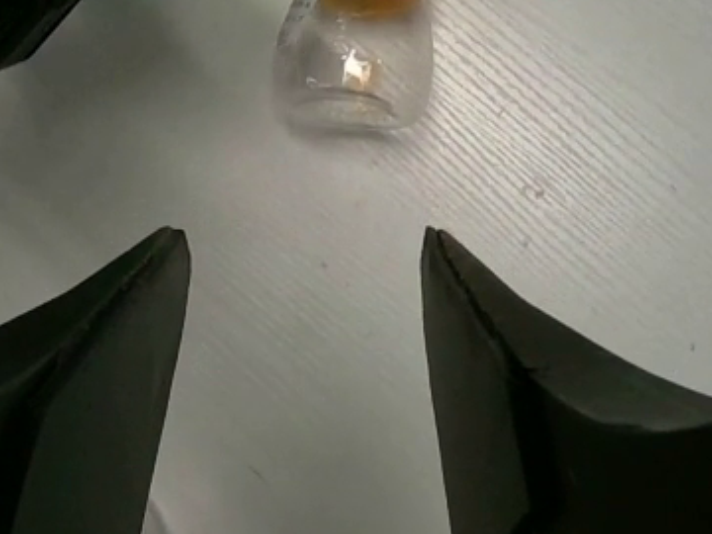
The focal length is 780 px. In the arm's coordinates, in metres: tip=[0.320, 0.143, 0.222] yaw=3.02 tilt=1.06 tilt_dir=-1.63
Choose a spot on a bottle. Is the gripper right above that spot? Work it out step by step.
Bottle: pixel (356, 38)
Going straight down, the gripper lands at: (380, 273)
Error right in the picture ≈ -0.008 m
Error up in the picture ≈ 0.102 m
Picture right, in the arm's axes = (cos(yaw), sin(yaw)) = (cos(3.02), sin(3.02)) = (-0.993, 0.121)
Picture up, in the arm's axes = (-sin(yaw), cos(yaw)) = (-0.121, -0.993)
Move = error right · picture right + error up · picture up = -0.008 · (-0.993, 0.121) + 0.102 · (-0.121, -0.993) = (-0.004, -0.102) m
Target = tip + move = (0.320, 0.143) + (-0.004, -0.102) = (0.316, 0.041) m
Length of the move = √((-0.004)² + (-0.102)²) = 0.102 m
Lined up (within 0.02 m)? 0.102 ≥ 0.02, so no
